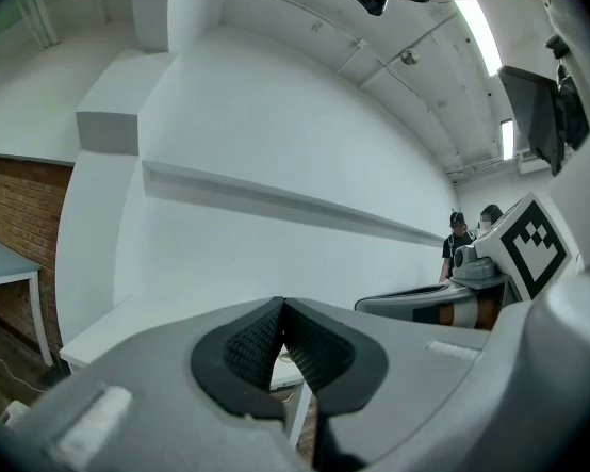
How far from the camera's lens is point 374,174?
1363 mm

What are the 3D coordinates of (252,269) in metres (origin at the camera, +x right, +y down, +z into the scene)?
(-0.254, 0.204, 0.953)

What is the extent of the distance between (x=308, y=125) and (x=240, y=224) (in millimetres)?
866

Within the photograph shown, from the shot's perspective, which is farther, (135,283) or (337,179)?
(337,179)

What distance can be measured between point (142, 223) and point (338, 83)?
7.028ft

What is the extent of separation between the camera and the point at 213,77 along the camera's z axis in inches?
26.83

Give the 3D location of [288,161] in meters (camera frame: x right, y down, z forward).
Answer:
(-0.038, -0.457, 0.921)

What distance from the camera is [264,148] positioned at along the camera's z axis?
84.9 cm

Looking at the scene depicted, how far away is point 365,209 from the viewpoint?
1.248 m

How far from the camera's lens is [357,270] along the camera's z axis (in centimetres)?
138.3

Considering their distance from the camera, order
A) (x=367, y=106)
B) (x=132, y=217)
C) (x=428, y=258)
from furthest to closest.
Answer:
(x=428, y=258) > (x=367, y=106) > (x=132, y=217)

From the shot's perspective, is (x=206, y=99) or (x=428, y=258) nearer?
(x=206, y=99)

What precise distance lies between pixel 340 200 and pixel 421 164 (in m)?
2.189

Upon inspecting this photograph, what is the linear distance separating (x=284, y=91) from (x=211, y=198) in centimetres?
98.5

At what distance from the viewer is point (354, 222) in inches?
54.64

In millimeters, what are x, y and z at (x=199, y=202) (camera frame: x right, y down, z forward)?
(-544, -183, 812)

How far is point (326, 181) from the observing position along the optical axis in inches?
41.73

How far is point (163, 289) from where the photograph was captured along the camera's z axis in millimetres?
700

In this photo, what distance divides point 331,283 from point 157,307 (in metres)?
1.163

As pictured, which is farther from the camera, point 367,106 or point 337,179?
point 367,106

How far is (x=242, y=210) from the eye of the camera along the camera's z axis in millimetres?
933

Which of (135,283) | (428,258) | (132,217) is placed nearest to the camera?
(132,217)

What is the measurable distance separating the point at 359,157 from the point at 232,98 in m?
1.104
